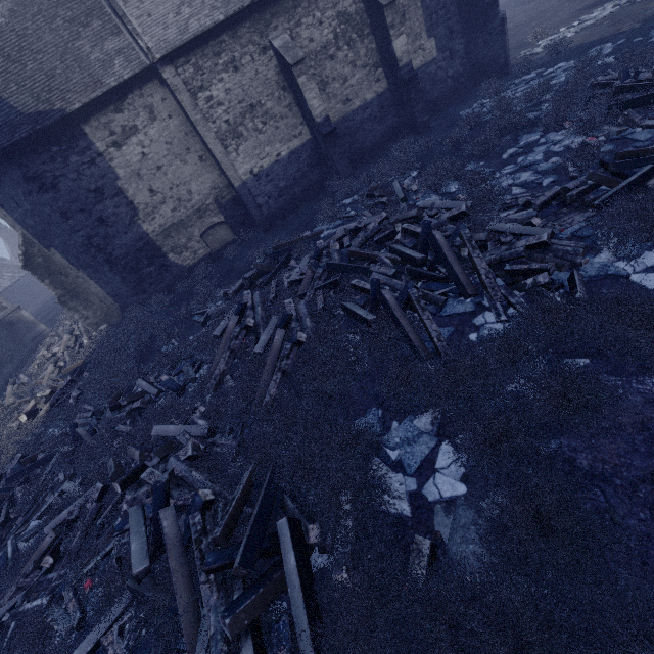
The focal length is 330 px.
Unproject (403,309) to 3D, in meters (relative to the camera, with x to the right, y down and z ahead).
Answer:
(1.46, -0.34, 6.25)

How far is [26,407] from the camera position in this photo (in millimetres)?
11805

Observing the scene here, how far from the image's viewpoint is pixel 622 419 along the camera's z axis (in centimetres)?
351

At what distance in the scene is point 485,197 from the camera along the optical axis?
7.74 meters

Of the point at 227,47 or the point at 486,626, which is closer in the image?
the point at 486,626

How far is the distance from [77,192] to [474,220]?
14040 mm

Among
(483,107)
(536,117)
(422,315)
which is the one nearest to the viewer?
(422,315)

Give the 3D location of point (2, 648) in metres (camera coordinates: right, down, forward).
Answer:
(-5.01, 4.96, 5.05)

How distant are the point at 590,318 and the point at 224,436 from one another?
20.1ft

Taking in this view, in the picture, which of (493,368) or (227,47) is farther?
(227,47)

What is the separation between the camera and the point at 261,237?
49.4ft

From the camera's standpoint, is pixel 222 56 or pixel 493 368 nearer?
pixel 493 368

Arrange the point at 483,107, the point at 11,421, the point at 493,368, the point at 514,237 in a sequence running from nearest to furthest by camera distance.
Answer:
the point at 493,368 → the point at 514,237 → the point at 11,421 → the point at 483,107

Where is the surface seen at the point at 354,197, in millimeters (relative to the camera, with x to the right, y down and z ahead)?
(1057, -5046, 12766)

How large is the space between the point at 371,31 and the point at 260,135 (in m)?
6.38

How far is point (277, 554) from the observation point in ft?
13.8

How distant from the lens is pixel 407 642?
9.64ft

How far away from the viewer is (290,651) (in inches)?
125

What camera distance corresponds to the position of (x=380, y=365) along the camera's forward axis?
18.1 ft

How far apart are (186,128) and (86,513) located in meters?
13.4

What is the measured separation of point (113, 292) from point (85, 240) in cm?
274

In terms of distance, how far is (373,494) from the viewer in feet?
13.5

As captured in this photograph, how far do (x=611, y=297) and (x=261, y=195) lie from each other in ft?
43.7
